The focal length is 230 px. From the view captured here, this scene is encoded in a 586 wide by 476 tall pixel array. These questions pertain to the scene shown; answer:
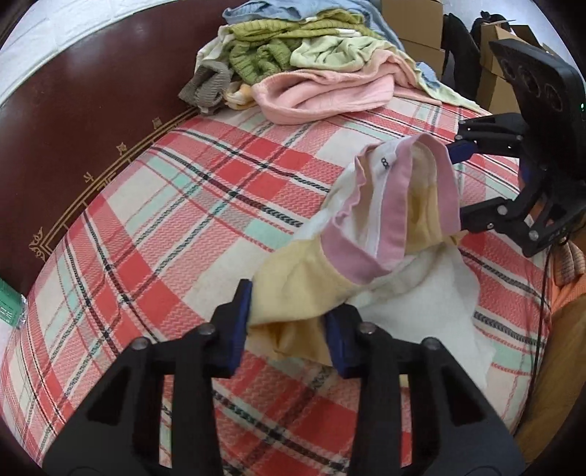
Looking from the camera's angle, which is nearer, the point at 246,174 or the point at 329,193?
the point at 329,193

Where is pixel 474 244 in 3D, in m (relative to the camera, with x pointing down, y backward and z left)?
(0.013, -0.156, -0.179)

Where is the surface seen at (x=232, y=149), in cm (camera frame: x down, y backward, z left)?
(-10.2, -26.6, 6.5)

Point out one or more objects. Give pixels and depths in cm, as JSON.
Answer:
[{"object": "plaid bedspread", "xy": [175, 205], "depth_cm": 22.1}]

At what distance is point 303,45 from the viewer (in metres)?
0.27

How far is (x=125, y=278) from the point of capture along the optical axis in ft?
0.57

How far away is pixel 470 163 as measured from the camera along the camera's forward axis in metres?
0.21

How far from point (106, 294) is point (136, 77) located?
310 millimetres

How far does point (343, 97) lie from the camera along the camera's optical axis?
0.921 ft

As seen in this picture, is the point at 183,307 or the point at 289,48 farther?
the point at 289,48

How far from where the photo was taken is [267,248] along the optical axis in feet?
0.60

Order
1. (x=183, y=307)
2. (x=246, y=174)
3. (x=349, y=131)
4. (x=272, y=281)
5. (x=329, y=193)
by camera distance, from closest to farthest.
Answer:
(x=272, y=281) < (x=183, y=307) < (x=329, y=193) < (x=246, y=174) < (x=349, y=131)

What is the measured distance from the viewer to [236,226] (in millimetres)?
198

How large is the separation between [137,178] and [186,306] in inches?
8.00

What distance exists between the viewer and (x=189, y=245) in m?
0.19

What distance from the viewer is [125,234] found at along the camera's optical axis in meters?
0.20

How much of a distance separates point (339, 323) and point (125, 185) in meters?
0.31

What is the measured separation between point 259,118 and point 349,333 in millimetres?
305
